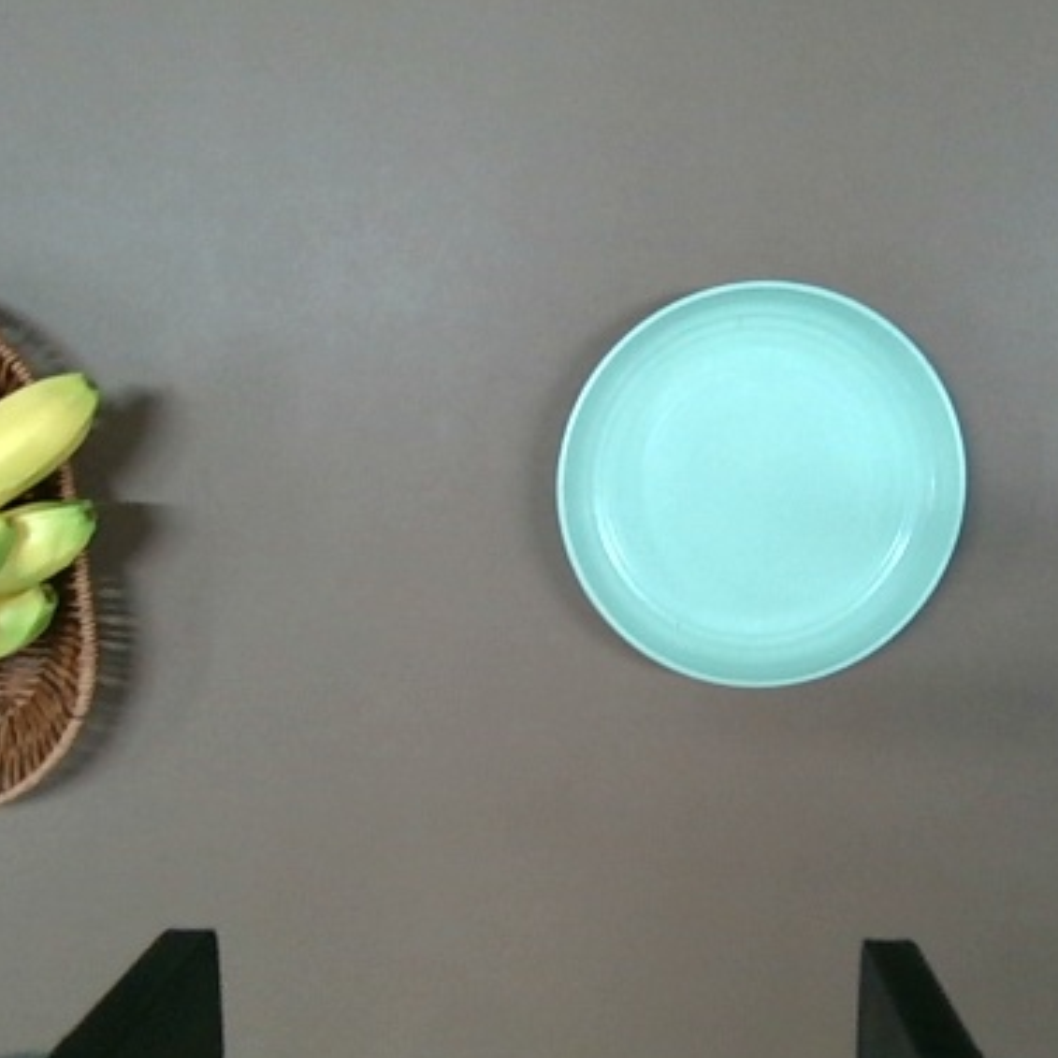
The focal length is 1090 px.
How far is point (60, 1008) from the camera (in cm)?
63.1
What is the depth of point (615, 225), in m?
0.534
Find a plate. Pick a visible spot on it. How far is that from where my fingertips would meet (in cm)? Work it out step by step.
Where the fingertips would meet: at (541, 1001), depth ≈ 16.4 cm
Plate: at (759, 467), depth ≈ 54.9 cm
Forward = object depth − fingertip depth = 54.9 − 16.4 = 38.5 cm
Right of the fingertips ≈ 8.6 cm
Down from the fingertips ≈ -12.4 cm
Distance = √(forward² + right² + down²) = √(38.5² + 8.6² + (-12.4)²) = 41.4 cm
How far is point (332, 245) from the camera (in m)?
0.540
